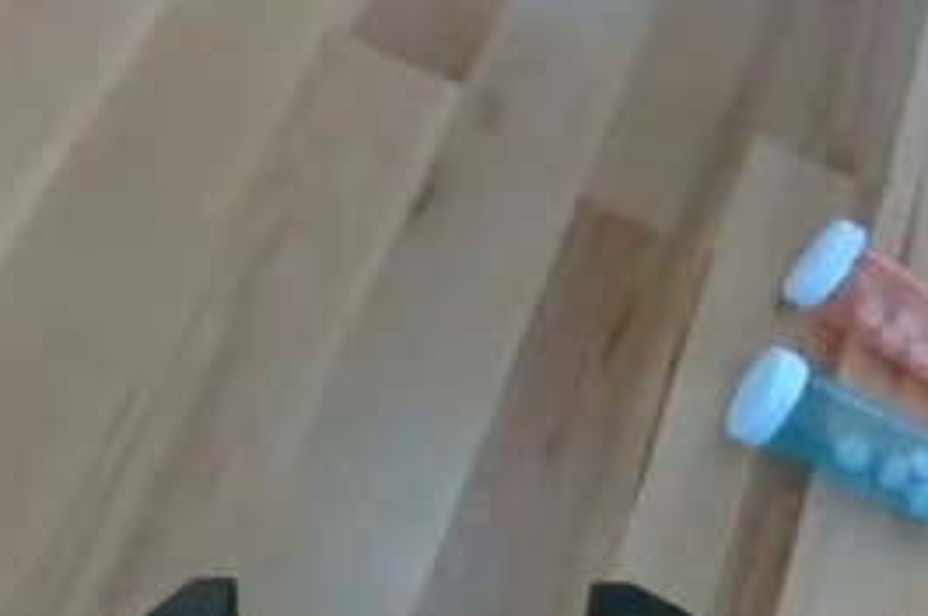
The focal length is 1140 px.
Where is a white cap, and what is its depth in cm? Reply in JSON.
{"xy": [768, 393], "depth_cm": 29.6}
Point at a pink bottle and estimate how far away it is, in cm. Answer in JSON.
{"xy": [849, 285], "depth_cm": 32.2}
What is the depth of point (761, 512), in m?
0.302
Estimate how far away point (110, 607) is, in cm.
26.7
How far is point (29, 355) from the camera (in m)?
0.286
